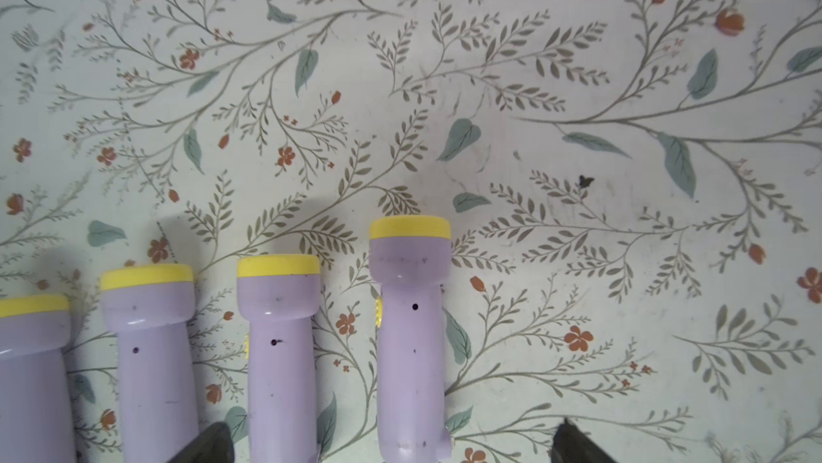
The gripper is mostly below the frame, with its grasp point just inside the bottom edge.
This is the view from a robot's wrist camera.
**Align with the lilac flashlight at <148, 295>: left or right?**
Left

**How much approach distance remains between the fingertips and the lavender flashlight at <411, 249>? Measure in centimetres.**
Approx. 8.8 centimetres

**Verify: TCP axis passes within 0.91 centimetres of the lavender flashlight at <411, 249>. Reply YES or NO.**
NO

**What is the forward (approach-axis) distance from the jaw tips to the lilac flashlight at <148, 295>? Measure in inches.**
Approx. 3.6 inches

